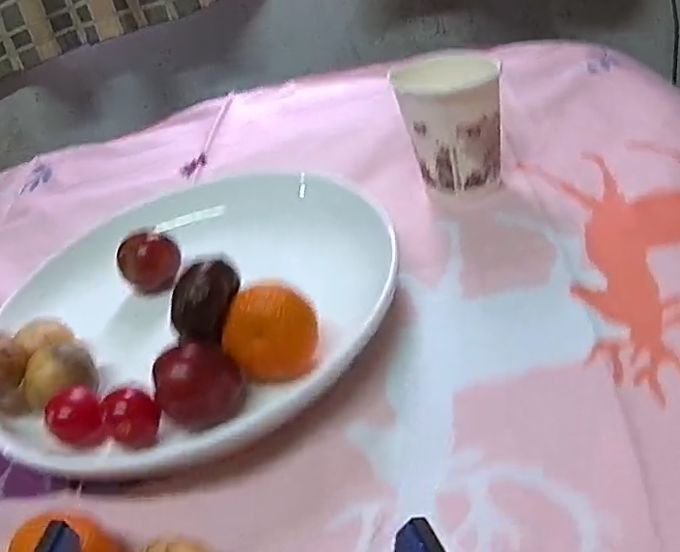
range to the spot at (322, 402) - 27 centimetres.
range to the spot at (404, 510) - 22 centimetres.
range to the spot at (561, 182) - 37 centimetres.
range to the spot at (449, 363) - 27 centimetres.
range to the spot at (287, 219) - 39 centimetres.
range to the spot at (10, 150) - 109 centimetres.
